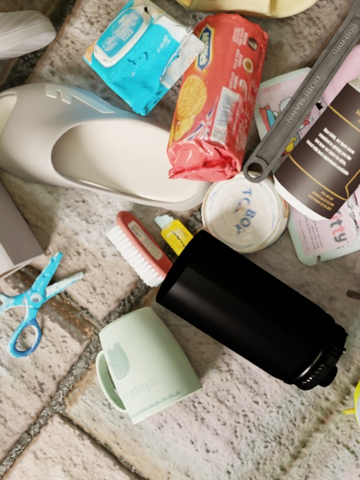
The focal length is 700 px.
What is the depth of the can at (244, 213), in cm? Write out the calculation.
Edges: (200, 212), (288, 212)
Physical size across the line of sight ≈ 9.1 cm
Apparent size = 288 − 200 = 88 px
Distance = focal length × physical size ÷ apparent size = 700 × 9.1 ÷ 88 = 72.4 cm
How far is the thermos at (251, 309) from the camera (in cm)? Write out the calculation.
Edges: (174, 262), (337, 369)
Physical size across the line of sight ≈ 19.7 cm
Apparent size = √((337 − 174)² + (369 − 262)²) = 195 px
Distance = focal length × physical size ÷ apparent size = 700 × 19.7 ÷ 195 = 70.7 cm
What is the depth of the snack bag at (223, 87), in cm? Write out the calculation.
Edges: (234, 13), (198, 181)
Physical size across the line of sight ≈ 17.1 cm
Apparent size = √((234 − 198)² + (181 − 13)²) = 172 px
Distance = focal length × physical size ÷ apparent size = 700 × 17.1 ÷ 172 = 69.6 cm
